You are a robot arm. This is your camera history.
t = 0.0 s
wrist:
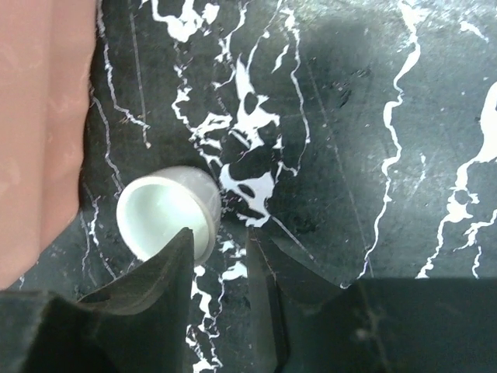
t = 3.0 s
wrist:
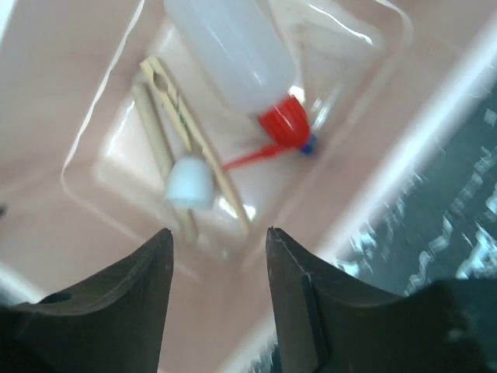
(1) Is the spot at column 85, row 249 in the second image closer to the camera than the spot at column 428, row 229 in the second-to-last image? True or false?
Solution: False.
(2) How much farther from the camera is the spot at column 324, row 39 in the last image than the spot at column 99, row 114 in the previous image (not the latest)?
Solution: 10.4 cm.
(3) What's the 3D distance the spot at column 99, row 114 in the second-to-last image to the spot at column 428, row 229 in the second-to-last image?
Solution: 17.0 cm.
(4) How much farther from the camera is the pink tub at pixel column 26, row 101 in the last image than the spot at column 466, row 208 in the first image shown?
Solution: 5.3 cm.
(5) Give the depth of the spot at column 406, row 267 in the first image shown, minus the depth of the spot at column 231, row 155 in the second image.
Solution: -13.7 cm.
